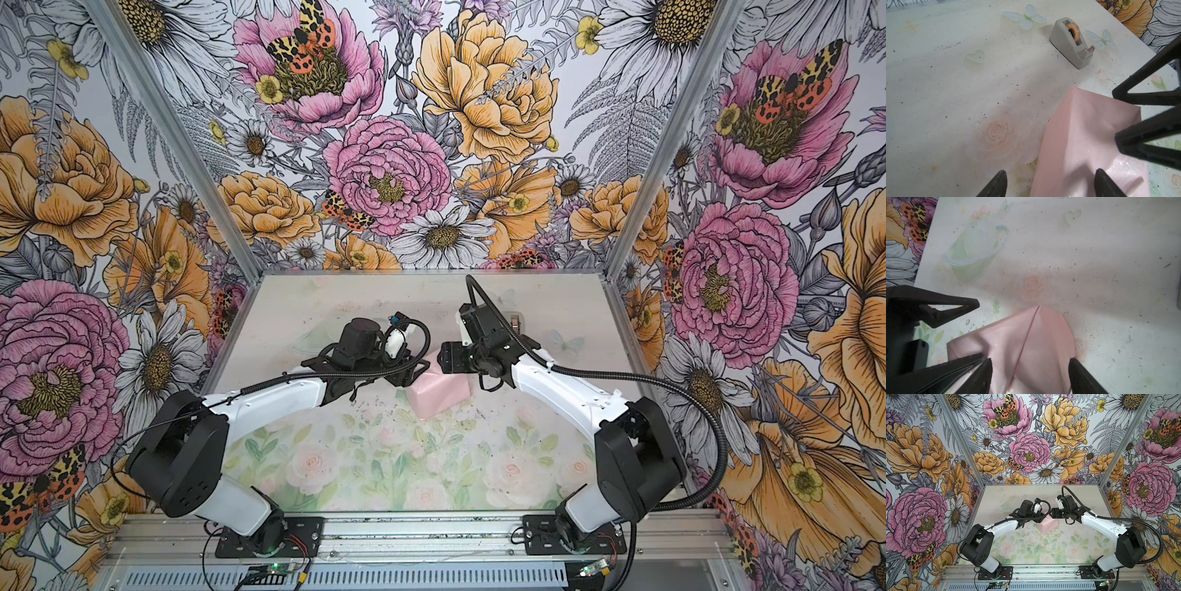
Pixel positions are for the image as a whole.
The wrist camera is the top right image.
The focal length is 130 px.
To aim straight at the tape dispenser near [1069, 44], how far up or down in the gripper's own frame should the gripper travel? -> Up by 70 millimetres.
Is the target, the tape dispenser near [1069, 44], left or right of where the fingers are? -> Right.
Question for the scene: gripper goes 400 millimetres ahead in its facing direction — is the tape dispenser near [1069, 44] still beyond it? -> No.
